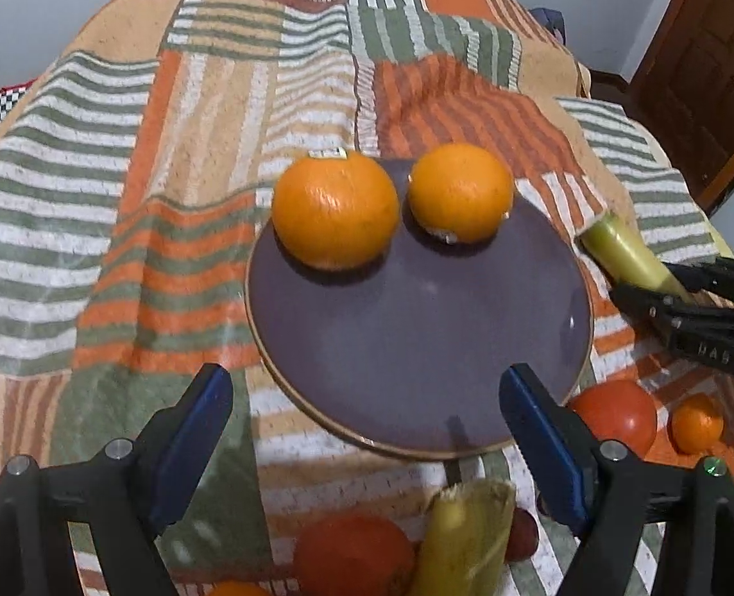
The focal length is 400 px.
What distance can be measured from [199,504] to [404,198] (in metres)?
0.207

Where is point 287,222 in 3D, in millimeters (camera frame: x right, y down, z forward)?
(-39, -36, 186)

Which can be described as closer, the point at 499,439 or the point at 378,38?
the point at 499,439

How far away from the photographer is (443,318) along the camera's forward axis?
0.685ft

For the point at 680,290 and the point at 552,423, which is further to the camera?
the point at 680,290

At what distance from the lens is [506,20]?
0.436 m

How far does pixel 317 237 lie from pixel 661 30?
2.241 m

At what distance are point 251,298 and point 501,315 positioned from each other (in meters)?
0.134

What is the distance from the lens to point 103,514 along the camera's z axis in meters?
0.053

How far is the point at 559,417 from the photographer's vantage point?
86 millimetres

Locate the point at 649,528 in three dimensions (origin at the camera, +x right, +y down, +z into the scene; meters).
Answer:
(0.145, 0.124, 0.139)

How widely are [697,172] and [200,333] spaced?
6.823 feet

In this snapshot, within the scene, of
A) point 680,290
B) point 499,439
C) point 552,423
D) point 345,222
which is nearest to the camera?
point 552,423

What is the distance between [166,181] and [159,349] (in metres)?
0.115

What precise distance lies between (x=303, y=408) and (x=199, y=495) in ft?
0.214

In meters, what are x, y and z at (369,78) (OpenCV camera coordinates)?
(0.002, -0.191, 0.308)

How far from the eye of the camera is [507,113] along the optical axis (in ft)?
1.010

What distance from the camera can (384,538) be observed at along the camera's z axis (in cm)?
12.7

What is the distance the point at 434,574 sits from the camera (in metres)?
0.122

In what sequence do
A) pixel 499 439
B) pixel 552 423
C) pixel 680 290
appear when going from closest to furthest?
pixel 552 423
pixel 499 439
pixel 680 290

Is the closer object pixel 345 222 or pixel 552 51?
pixel 345 222

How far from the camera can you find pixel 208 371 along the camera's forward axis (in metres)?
0.106

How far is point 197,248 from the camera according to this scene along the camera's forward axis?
223 mm
